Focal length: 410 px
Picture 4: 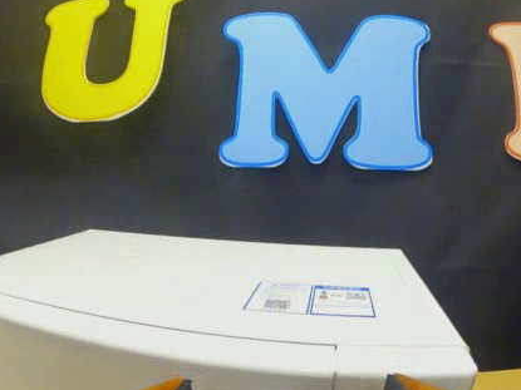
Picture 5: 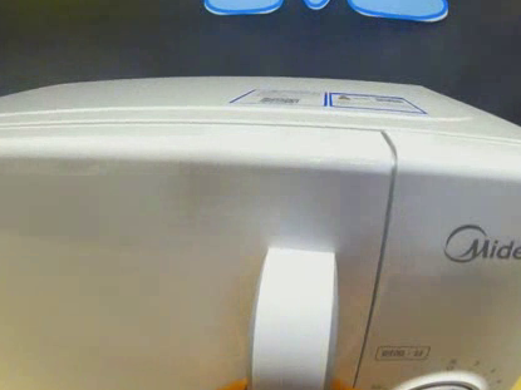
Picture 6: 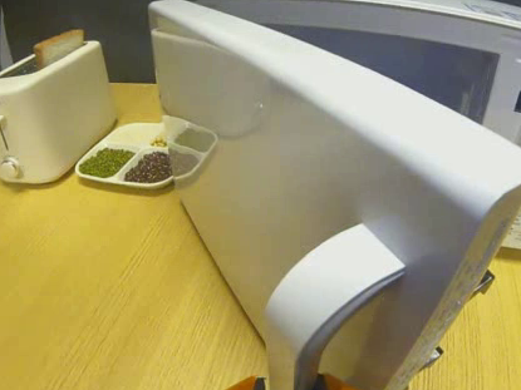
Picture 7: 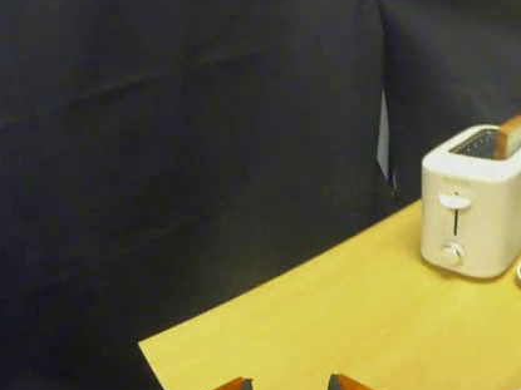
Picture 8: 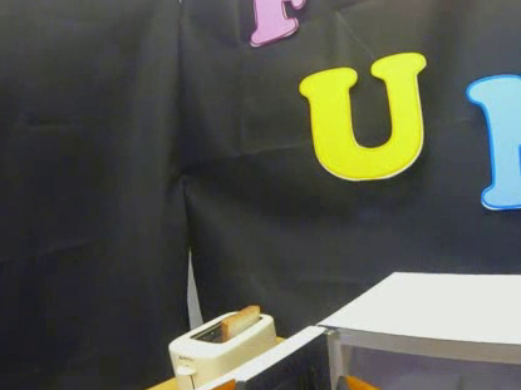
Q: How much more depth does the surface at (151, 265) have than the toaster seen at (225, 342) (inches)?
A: Approximately 21.0 in
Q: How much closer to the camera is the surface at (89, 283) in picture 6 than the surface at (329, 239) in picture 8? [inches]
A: 24.1 in
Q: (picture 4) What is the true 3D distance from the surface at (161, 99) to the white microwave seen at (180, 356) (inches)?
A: Approximately 23.7 in
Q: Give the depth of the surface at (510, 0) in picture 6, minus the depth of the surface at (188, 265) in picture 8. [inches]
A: -29.4 in
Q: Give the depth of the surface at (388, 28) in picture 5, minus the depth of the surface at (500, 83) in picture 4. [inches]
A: -3.0 in
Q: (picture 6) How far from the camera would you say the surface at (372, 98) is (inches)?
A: Approximately 4.7 in
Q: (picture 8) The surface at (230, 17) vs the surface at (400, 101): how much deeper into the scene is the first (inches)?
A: Approximately 14.6 in
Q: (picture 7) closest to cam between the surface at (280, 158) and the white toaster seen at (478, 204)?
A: The white toaster seen at (478, 204)
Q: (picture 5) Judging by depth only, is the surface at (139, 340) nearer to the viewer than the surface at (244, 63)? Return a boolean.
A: True
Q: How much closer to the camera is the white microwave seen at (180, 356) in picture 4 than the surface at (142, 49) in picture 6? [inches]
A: 25.7 in
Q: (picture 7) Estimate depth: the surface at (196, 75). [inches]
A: Approximately 30.7 in
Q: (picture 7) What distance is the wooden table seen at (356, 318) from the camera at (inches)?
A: Approximately 18.1 in
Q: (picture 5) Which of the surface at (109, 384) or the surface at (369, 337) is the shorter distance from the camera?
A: The surface at (369, 337)
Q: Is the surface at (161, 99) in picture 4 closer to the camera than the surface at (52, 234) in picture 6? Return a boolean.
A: False
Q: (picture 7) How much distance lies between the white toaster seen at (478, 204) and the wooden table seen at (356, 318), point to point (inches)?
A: Approximately 8.5 in
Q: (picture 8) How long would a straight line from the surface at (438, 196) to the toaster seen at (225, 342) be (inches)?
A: Approximately 21.3 in
